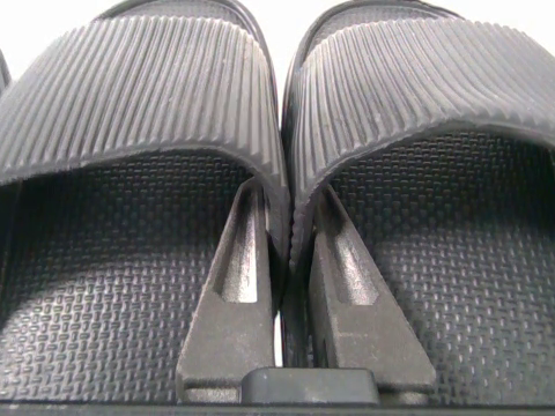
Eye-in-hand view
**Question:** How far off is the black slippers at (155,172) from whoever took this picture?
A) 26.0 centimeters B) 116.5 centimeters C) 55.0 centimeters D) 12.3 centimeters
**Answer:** D

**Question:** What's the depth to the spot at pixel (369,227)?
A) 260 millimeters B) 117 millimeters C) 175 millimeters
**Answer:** B

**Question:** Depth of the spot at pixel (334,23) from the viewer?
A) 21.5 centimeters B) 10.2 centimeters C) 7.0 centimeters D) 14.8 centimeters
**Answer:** D

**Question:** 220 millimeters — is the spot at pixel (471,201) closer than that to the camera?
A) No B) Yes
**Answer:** B

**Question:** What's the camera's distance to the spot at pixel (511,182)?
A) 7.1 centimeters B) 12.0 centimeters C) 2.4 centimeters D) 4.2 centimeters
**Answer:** B

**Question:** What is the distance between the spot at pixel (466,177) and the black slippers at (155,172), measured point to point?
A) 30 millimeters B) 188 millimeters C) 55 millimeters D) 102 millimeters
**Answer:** D

